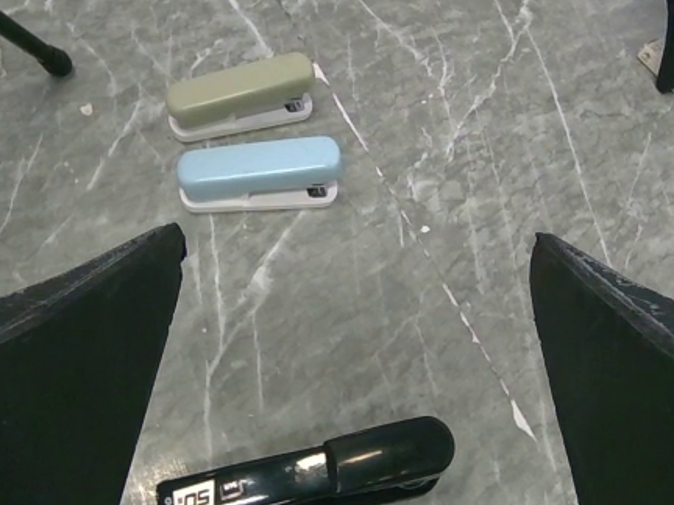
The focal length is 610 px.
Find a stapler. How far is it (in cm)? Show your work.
Location: (258, 95)
Endpoints: (169, 115), (312, 83)
Apparent size = sqrt((312 - 169)^2 + (115 - 83)^2) = 147 px
Actual size ≈ 10.1 cm
Distance from the camera = focal length * actual size / apparent size = 610 * 10.1 / 147 = 41.9 cm
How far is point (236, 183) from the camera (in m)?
0.389
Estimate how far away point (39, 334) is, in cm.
8.7
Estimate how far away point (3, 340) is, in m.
0.080
